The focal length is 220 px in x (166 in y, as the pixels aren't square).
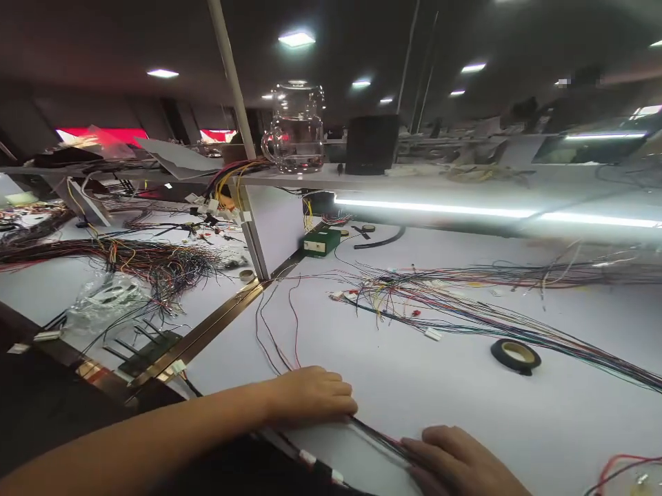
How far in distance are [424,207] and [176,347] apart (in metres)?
0.565

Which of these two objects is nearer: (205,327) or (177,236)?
(205,327)

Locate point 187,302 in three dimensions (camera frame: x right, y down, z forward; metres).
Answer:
(-0.358, 0.181, 0.509)

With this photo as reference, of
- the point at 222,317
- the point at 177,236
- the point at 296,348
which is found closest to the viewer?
the point at 296,348

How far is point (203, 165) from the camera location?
43.6 cm

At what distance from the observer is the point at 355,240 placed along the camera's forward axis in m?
0.817

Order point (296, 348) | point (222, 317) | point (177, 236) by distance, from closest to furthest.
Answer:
point (296, 348) → point (222, 317) → point (177, 236)

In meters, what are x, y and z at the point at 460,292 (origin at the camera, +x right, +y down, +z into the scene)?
(0.307, 0.142, 0.569)

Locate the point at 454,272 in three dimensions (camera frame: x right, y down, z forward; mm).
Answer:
(332, 89, 642)

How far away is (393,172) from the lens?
0.364 metres

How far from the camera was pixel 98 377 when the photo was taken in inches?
13.22

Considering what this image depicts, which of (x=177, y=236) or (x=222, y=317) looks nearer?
(x=222, y=317)

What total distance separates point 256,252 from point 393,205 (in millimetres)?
346

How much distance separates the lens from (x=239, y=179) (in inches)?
15.40

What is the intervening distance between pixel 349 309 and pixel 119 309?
1.658ft

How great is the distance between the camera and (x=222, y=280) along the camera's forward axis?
22.81 inches

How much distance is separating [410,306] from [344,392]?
27.8 centimetres

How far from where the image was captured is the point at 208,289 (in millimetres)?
554

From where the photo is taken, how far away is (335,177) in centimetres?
38.0

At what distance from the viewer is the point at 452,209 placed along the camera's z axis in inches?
13.08

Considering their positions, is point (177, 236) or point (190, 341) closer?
point (190, 341)

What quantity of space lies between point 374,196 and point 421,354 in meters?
0.388

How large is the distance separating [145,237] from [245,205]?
0.728 metres
